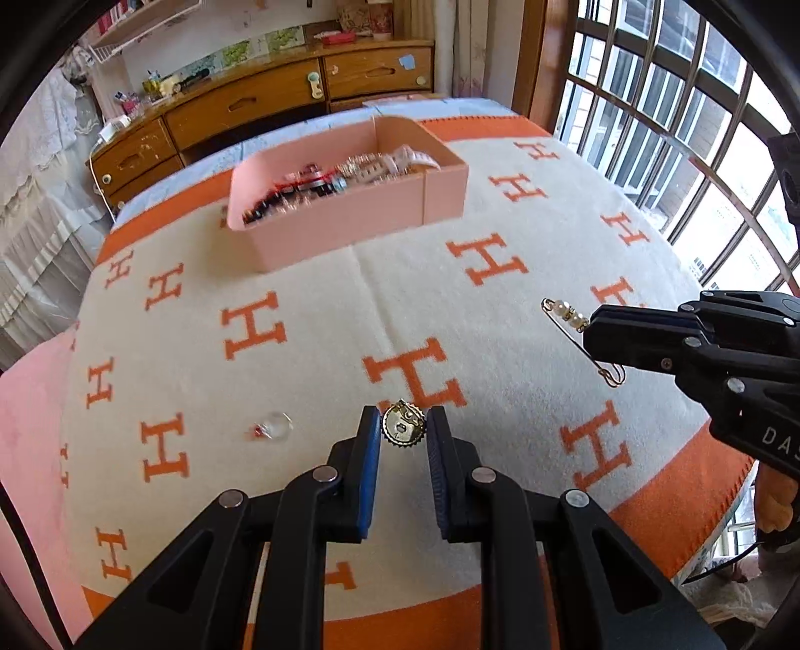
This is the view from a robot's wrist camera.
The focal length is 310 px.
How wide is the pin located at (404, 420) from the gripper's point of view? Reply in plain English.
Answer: The pin located at (404, 420): about 1.8 cm.
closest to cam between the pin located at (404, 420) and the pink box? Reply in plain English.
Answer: The pin is nearer the lens.
